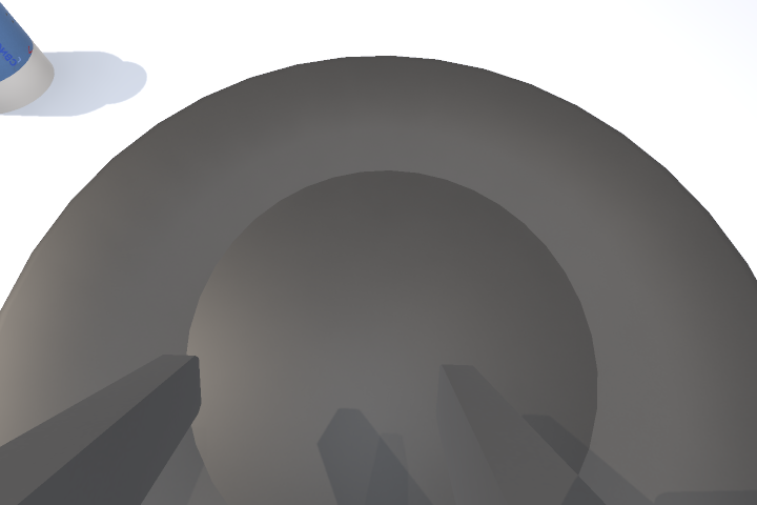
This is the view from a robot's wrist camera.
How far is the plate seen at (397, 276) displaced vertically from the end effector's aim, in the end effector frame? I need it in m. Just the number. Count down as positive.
-0.008
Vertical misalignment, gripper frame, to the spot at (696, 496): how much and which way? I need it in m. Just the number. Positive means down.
0.047
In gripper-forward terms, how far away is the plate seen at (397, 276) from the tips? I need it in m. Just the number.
0.067
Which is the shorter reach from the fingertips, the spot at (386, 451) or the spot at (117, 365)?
spot at (386, 451)
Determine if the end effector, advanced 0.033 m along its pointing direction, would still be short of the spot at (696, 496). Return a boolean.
false
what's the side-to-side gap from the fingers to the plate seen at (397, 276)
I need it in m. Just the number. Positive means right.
0.023
